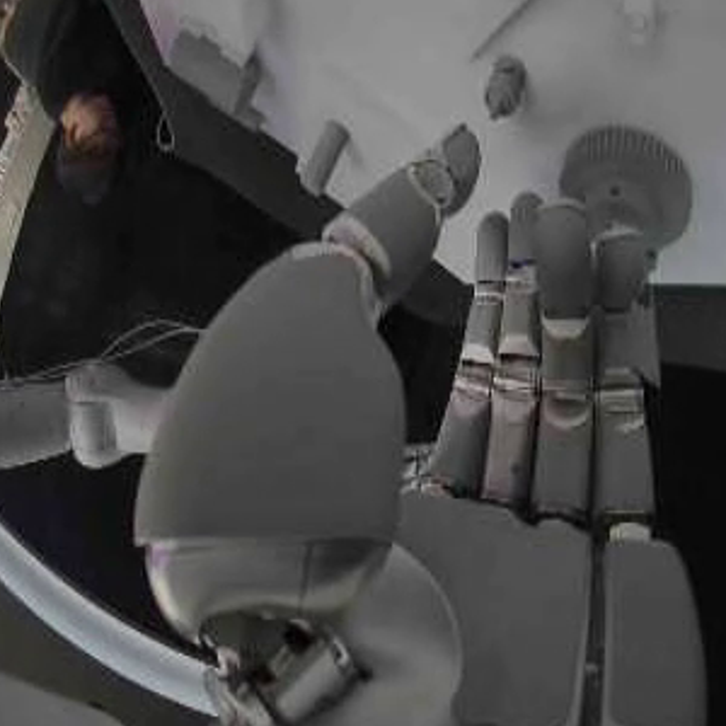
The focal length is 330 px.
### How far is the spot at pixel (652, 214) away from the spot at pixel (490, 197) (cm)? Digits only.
10.6

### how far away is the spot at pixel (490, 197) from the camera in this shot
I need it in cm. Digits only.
18.2

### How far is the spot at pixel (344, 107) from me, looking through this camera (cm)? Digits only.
16.1

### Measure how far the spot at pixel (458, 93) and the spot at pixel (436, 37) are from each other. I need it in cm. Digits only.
2.9

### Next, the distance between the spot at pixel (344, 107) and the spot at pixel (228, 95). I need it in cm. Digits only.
8.8

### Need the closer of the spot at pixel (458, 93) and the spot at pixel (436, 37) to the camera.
spot at pixel (436, 37)

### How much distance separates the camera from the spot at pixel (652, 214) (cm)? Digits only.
9.0

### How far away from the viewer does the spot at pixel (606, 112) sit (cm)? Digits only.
8.4

